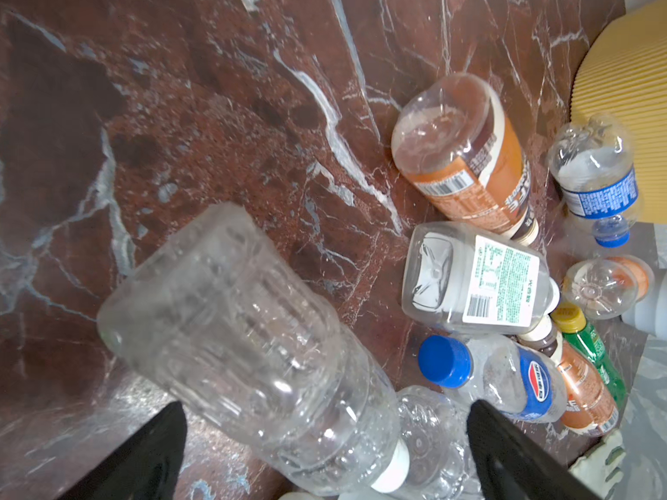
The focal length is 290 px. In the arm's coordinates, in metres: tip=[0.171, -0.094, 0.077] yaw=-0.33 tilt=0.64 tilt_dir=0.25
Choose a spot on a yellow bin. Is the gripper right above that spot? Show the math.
Yellow bin: pixel (659, 73)
Going straight down, the gripper lands at: (251, 338)
Error right in the image ≈ 0.372 m
Error up in the image ≈ 0.180 m
Image right, in the arm's axes = (cos(yaw), sin(yaw)) = (cos(-0.33), sin(-0.33)) = (0.946, -0.324)
Image up, in the arm's axes = (-sin(yaw), cos(yaw)) = (0.324, 0.946)
Move = error right × image right + error up × image up = 0.372 × (0.946, -0.324) + 0.180 × (0.324, 0.946) = (0.410, 0.050) m
New position = tip + move = (0.171, -0.094) + (0.410, 0.050) = (0.581, -0.044) m
Length of the move = √(0.410² + 0.050²) = 0.413 m
Lined up (within 0.02 m)? 0.413 ≥ 0.02, so no
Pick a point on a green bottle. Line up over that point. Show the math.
Green bottle: pixel (579, 332)
Going straight down, the gripper lands at: (251, 338)
Error right in the image ≈ 0.372 m
Error up in the image ≈ -0.067 m, ignoring height (the point only appears above the landing spot because of the viewpoint)
Image right, in the arm's axes = (cos(yaw), sin(yaw)) = (cos(-0.33), sin(-0.33)) = (0.946, -0.324)
Image up, in the arm's axes = (-sin(yaw), cos(yaw)) = (0.324, 0.946)
Move = error right × image right + error up × image up = 0.372 × (0.946, -0.324) + (-0.067) × (0.324, 0.946) = (0.330, -0.184) m
New position = tip + move = (0.171, -0.094) + (0.330, -0.184) = (0.501, -0.278) m
Length of the move = √(0.330² + (-0.184)²) = 0.378 m
Already lined up (within 0.02 m)? 0.378 ≥ 0.02, so no
